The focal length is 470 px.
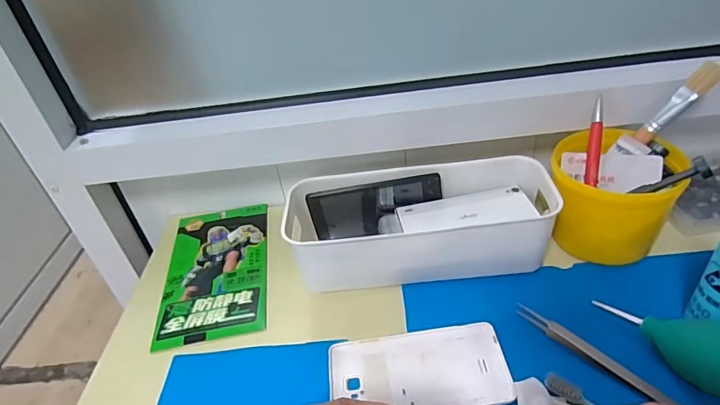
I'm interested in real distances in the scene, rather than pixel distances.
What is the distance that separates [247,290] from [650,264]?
391mm

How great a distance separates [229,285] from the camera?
1.560ft

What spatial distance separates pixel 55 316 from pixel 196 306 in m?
1.286

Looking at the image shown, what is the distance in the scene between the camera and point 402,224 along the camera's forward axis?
45.0 centimetres

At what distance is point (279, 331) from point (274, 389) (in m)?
0.054

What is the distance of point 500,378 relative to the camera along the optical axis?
0.364 m

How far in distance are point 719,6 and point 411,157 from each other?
2.134ft

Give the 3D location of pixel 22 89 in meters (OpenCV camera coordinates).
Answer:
(-0.317, -0.106, 0.438)

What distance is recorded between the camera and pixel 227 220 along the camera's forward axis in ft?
1.835

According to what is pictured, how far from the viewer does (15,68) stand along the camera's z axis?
428mm

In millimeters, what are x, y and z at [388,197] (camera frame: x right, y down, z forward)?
(30, -5, 494)

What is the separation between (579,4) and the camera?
3.106 ft

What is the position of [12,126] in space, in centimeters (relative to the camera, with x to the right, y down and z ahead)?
(-33.9, -7.4, 45.5)

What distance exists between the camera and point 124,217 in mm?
573

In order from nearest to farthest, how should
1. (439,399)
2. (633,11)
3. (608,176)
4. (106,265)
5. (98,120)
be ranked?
(439,399) → (608,176) → (98,120) → (106,265) → (633,11)

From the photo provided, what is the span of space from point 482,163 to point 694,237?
0.213 meters

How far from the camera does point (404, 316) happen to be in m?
0.427

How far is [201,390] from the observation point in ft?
1.299

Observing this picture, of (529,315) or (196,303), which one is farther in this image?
(196,303)

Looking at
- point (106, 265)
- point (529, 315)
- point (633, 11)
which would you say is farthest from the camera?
point (633, 11)

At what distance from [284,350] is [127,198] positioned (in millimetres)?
303

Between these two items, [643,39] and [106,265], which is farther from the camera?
[643,39]
